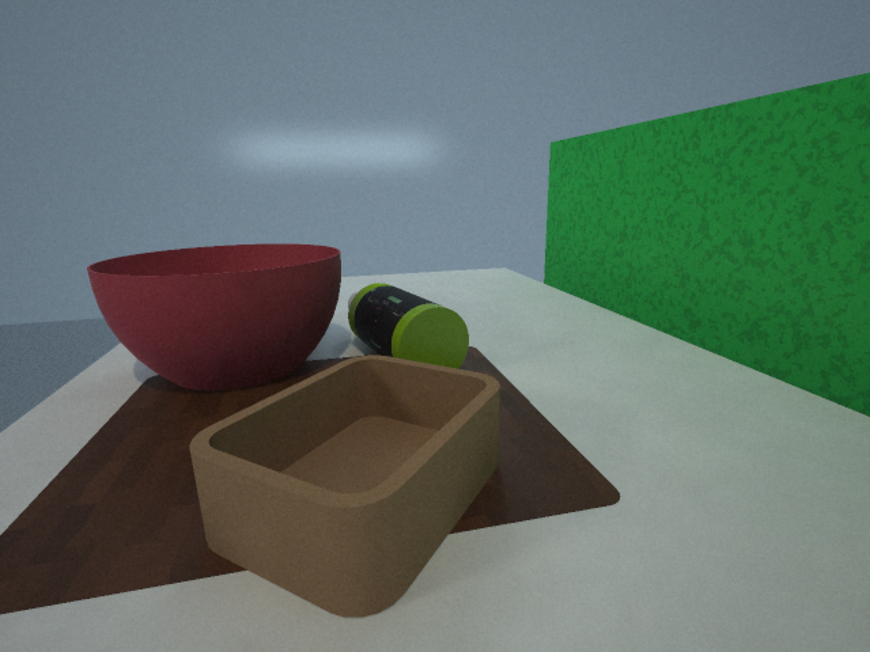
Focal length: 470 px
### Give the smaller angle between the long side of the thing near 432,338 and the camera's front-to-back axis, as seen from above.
~28°.

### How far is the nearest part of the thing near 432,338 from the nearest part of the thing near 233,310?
~1.6 cm.

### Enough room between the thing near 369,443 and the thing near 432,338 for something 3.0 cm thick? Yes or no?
Yes.

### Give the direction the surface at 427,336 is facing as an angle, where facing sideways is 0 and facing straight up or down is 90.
~0°.

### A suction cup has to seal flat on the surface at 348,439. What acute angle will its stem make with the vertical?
~0°.

